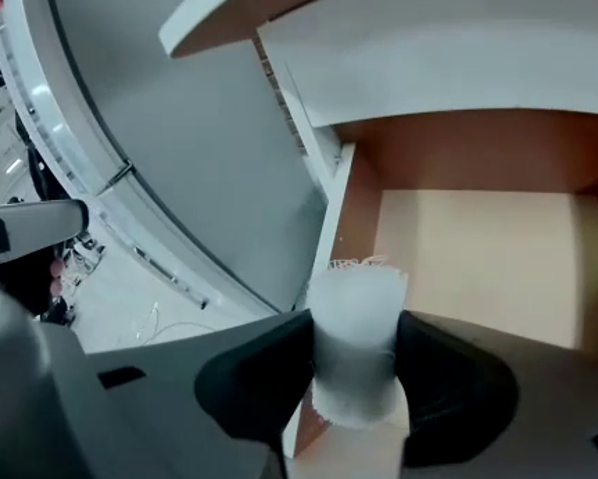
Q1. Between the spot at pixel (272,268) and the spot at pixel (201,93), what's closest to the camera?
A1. The spot at pixel (201,93) is nearer the lens.

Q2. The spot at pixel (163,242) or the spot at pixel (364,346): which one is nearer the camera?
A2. It's the spot at pixel (364,346).

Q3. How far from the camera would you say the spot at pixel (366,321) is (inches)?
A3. 3.6 inches, roughly.

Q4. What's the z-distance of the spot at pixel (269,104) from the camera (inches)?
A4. The spot at pixel (269,104) sits about 25.2 inches away.

